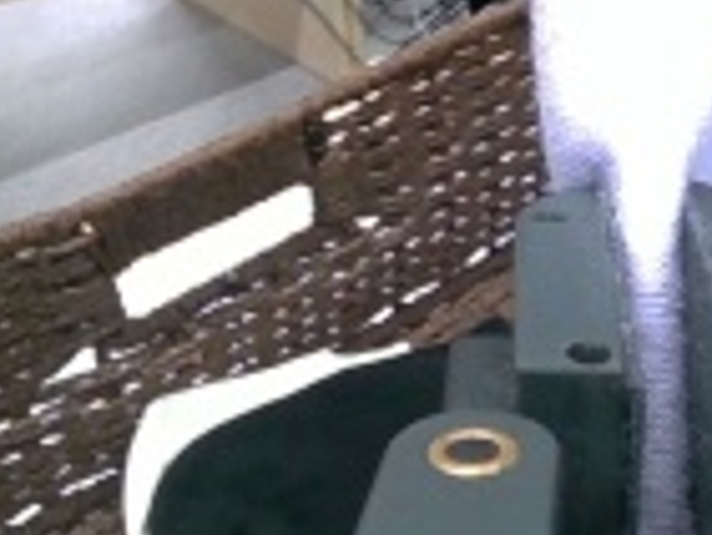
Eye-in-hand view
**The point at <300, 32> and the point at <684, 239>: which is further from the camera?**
The point at <300, 32>

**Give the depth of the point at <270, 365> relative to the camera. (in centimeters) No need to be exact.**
42 cm

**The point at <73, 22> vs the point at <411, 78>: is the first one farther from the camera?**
Yes

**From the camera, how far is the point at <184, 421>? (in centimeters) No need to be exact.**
39 cm

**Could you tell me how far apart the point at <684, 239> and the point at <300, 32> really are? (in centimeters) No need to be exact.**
189 cm

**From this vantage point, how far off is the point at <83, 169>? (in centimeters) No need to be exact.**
176 cm

